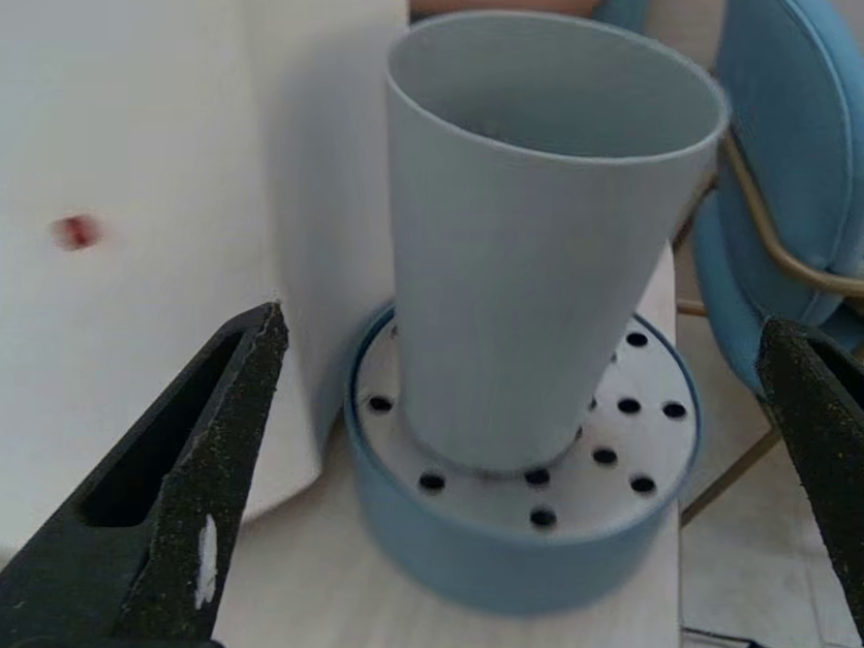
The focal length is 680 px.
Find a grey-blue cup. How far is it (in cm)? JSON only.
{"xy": [558, 119], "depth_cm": 19.0}
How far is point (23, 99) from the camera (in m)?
0.12
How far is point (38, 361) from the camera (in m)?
0.16
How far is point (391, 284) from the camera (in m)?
0.27
